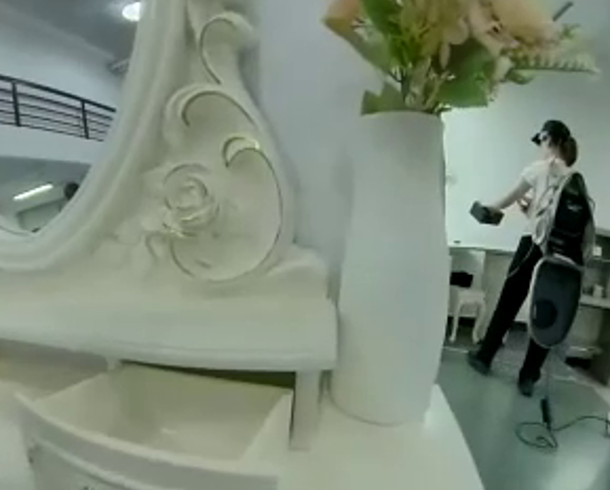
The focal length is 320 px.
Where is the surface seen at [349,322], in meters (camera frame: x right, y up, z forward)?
(0.040, -0.065, 0.285)

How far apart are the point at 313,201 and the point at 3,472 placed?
364 millimetres

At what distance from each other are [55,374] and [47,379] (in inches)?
0.48

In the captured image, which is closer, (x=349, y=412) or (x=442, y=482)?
(x=442, y=482)

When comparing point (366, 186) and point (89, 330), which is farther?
point (366, 186)

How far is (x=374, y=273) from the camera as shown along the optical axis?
0.904 ft

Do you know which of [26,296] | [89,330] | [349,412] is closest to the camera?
[89,330]

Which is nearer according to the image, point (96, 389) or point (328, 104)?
point (96, 389)

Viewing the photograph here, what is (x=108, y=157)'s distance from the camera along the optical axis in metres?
0.299

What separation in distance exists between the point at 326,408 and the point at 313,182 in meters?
0.211

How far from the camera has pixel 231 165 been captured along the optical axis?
30.2 centimetres

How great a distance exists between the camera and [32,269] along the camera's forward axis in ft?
1.076

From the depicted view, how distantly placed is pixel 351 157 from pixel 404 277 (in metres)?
0.130

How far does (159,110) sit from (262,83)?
0.343 feet

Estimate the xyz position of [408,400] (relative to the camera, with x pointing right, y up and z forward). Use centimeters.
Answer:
(9.5, -12.3, 26.2)

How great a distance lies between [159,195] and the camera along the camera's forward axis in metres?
0.310

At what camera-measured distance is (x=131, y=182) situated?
309mm

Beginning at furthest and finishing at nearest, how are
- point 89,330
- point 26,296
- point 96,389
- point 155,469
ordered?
point 26,296 → point 89,330 → point 96,389 → point 155,469

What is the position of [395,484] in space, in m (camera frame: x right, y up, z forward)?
(0.069, -0.141, 0.173)

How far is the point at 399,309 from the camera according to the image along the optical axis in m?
0.267

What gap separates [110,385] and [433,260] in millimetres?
264

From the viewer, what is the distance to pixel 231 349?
7.60 inches

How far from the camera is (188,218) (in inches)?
11.61
